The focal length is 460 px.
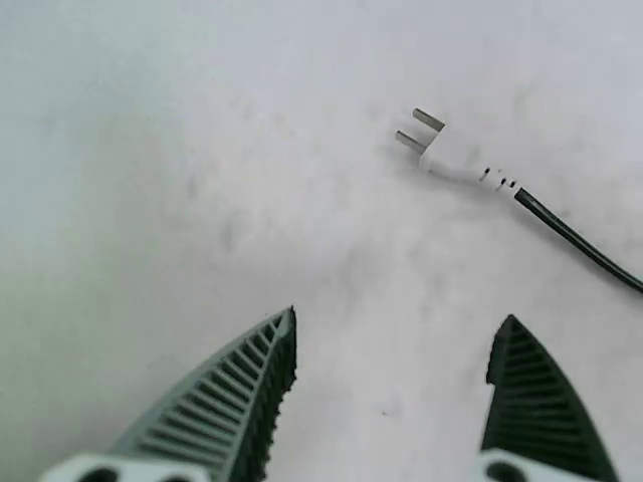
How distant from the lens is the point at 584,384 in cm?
15.3

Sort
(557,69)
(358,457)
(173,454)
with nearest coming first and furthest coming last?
(173,454)
(358,457)
(557,69)

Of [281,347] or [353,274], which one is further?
[353,274]

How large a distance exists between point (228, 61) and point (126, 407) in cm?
13.3

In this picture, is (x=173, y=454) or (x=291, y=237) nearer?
(x=173, y=454)

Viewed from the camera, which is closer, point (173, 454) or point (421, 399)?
point (173, 454)

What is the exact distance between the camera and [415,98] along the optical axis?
0.571 ft

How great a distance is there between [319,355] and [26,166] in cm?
13.3

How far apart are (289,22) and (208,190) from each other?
7.5 cm

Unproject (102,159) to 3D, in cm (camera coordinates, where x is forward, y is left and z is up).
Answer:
(17.6, 8.0, 2.9)

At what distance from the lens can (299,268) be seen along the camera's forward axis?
164 mm

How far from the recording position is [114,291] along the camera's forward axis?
0.544ft

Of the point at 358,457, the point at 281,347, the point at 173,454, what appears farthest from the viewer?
the point at 358,457

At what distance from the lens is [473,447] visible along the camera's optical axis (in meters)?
0.150

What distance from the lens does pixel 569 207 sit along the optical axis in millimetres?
164

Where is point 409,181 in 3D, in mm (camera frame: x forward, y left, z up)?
(168, -36, 20)

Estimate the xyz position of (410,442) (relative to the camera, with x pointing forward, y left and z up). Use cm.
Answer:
(15.2, -3.3, -6.8)

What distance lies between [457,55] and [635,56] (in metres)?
0.067

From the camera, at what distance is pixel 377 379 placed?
0.156m

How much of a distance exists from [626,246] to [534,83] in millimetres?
67

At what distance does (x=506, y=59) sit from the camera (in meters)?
0.175

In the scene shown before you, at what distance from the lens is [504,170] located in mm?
167

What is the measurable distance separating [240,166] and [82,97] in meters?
0.070
